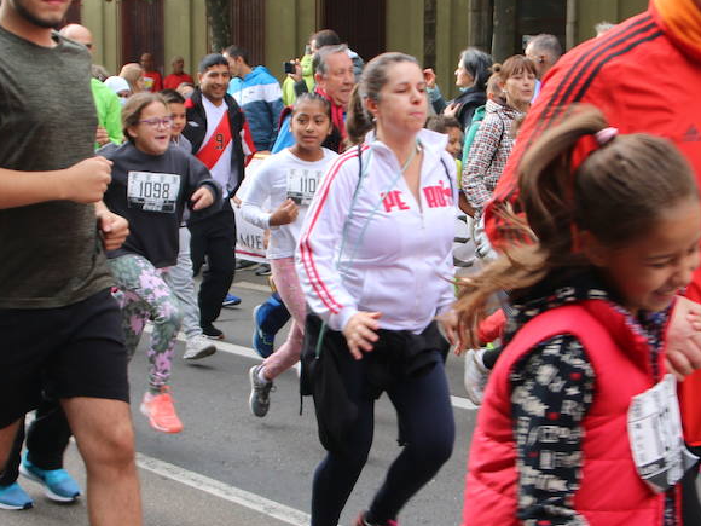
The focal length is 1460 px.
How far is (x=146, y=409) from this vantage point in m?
7.10

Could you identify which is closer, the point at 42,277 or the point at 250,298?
the point at 42,277

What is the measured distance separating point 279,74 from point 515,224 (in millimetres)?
24264

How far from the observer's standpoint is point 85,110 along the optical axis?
419 cm

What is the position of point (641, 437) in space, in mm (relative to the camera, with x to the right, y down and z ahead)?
(492, 295, 2464)

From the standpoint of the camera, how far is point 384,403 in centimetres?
799

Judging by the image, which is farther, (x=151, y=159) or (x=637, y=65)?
(x=151, y=159)

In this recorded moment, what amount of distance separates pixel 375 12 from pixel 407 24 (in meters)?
0.87

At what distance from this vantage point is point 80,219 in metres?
4.23

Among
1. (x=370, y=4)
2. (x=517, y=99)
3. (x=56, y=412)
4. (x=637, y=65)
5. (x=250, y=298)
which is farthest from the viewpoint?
(x=370, y=4)

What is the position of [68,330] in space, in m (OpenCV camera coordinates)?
(-0.80, 0.19, 4.12)

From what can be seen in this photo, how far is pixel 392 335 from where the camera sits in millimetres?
4728

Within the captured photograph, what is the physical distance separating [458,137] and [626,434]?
9112mm

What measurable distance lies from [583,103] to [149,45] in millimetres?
27962

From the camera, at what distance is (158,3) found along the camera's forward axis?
2961cm

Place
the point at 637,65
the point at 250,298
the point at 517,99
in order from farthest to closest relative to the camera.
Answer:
the point at 250,298 → the point at 517,99 → the point at 637,65

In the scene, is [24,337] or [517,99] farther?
[517,99]

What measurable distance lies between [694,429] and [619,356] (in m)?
0.66

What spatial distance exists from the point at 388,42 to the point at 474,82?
11.6m

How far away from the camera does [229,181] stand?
11.8 meters

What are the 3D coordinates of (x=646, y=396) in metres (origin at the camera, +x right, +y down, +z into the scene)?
(0.50, 0.23, 2.48)

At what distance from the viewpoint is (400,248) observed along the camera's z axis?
4.74m

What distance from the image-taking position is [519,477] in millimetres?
2449
